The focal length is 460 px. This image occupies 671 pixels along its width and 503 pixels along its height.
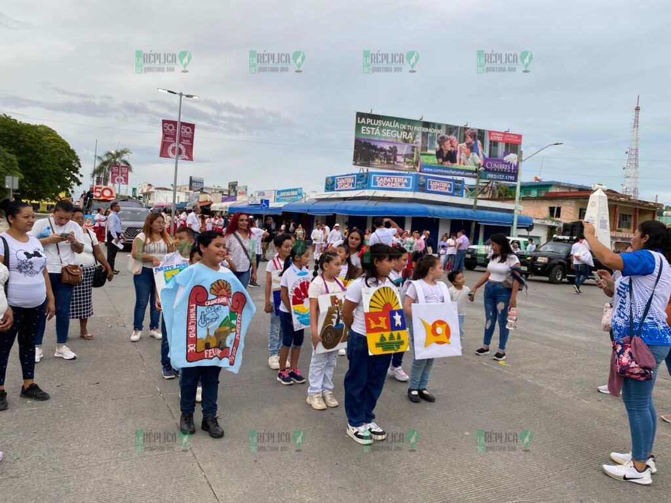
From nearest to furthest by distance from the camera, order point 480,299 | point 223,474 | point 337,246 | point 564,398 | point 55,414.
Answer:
1. point 223,474
2. point 55,414
3. point 564,398
4. point 337,246
5. point 480,299

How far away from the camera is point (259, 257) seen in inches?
552

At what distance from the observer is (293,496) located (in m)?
2.91

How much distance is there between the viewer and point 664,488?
3.24 meters

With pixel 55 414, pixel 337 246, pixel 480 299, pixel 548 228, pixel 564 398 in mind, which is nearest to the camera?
pixel 55 414

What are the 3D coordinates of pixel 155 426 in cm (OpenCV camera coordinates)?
(-148, 144, 377)

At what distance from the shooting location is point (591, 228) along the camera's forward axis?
325cm

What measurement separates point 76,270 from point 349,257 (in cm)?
332

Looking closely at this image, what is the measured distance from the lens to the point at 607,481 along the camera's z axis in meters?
3.31

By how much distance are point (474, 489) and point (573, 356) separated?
428 cm

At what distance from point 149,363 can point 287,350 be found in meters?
1.70

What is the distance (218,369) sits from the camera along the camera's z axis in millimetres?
3609

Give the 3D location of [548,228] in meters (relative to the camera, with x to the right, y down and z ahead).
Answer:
(16.59, -1.76, 35.62)

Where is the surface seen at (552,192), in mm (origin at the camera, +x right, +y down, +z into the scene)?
(17573, -4745, 37062)

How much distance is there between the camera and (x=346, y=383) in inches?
148

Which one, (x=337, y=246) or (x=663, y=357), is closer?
(x=663, y=357)

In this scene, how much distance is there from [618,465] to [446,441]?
1.25 m

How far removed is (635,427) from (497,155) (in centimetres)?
3578

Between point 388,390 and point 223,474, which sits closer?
point 223,474

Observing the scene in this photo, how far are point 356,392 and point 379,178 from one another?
27.2 meters

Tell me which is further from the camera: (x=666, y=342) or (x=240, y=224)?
(x=240, y=224)

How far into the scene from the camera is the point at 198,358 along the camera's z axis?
136 inches

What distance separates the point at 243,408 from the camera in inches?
167
